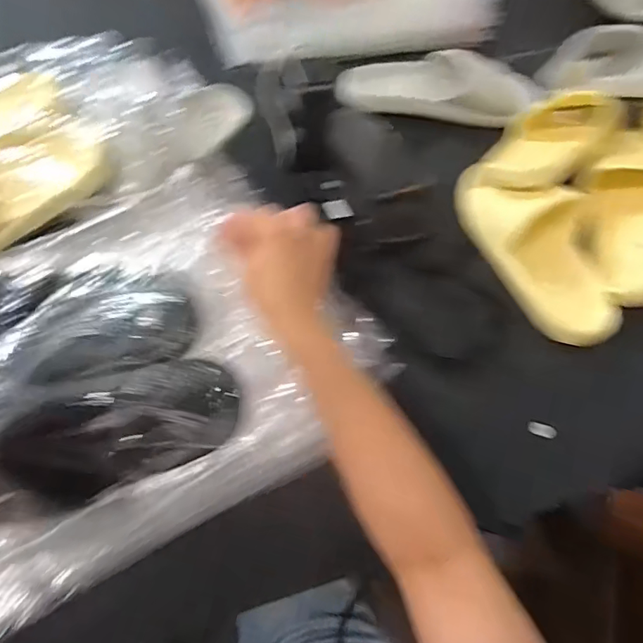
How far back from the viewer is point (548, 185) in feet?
1.972

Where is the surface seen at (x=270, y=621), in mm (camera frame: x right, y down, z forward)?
(-66, 374, 588)

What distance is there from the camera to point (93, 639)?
530 millimetres

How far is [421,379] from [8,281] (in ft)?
1.286

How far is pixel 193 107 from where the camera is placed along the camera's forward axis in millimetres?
597

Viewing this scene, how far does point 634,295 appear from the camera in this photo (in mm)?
555

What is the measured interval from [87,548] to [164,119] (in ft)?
1.489

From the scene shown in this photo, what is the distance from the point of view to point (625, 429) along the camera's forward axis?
537mm

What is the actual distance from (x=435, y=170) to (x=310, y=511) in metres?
0.485

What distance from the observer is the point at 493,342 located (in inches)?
21.60

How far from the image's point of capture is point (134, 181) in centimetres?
54.4

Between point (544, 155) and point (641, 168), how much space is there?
0.322 ft

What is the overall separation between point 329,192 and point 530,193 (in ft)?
0.767

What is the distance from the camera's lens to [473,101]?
0.675 m

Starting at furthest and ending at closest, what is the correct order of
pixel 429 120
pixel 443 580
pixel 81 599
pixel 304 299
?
pixel 429 120 → pixel 81 599 → pixel 304 299 → pixel 443 580

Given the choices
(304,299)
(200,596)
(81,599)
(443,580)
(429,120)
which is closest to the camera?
(443,580)

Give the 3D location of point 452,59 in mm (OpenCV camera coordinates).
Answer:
(175, -359, 701)

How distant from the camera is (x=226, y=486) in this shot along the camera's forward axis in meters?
0.412

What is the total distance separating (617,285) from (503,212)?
0.143m

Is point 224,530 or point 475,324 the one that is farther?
point 224,530

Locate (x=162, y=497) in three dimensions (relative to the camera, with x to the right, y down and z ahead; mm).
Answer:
(-134, 148, 388)

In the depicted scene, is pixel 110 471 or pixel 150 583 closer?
pixel 110 471

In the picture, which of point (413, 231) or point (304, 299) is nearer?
point (304, 299)
